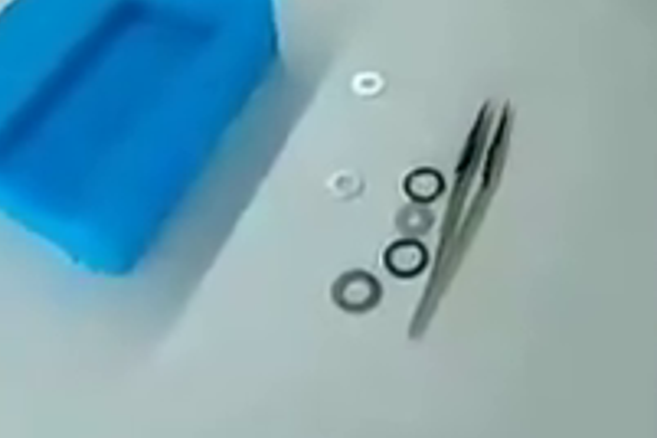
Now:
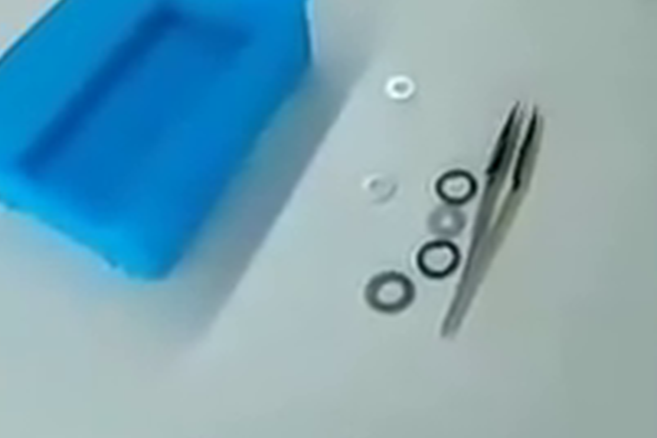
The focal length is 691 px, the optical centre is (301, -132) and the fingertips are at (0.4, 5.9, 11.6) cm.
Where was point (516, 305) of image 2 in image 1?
[485, 305]
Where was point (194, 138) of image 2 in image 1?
[157, 132]
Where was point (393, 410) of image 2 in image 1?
[361, 411]
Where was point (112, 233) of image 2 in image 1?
[76, 227]
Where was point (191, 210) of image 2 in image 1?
[156, 205]
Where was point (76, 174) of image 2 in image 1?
[40, 167]
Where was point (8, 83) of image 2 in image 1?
out of view
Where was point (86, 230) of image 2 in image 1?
[49, 224]
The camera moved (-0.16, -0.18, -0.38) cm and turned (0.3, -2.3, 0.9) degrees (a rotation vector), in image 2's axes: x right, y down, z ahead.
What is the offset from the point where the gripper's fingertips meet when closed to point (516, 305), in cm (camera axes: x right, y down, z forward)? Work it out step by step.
Same point in image 1: (485, 305)
Lens distortion: too large to triangulate
Depth ≈ 21.5 cm
Right of the camera ≈ 8.2 cm
Down from the camera ≈ 16.6 cm
Offset = (right, down, depth) − fingertips = (8.2, 16.6, 21.5) − (0.4, 5.9, 11.6) = (7.8, 10.7, 9.9) cm
Would the fingertips close on that exact spot? no
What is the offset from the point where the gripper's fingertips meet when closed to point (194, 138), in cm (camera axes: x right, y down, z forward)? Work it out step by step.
Same point in image 1: (157, 132)
Lens distortion: too large to triangulate
Depth ≈ 26.0 cm
Right of the camera ≈ -4.3 cm
Down from the camera ≈ 10.8 cm
Offset = (right, down, depth) − fingertips = (-4.3, 10.8, 26.0) − (0.4, 5.9, 11.6) = (-4.7, 4.9, 14.4) cm
Would the fingertips close on that exact spot? no
